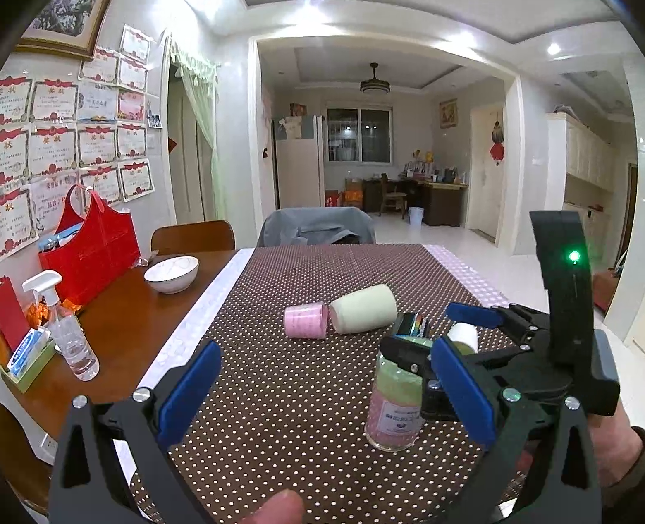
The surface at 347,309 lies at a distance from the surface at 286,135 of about 3.9 meters.
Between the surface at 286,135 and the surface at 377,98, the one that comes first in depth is the surface at 286,135.
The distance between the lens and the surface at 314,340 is 0.4 meters.
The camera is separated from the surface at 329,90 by 4.2 meters.
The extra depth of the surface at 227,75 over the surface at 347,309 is 1.5 meters.
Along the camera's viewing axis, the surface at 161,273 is 0.6 meters out.
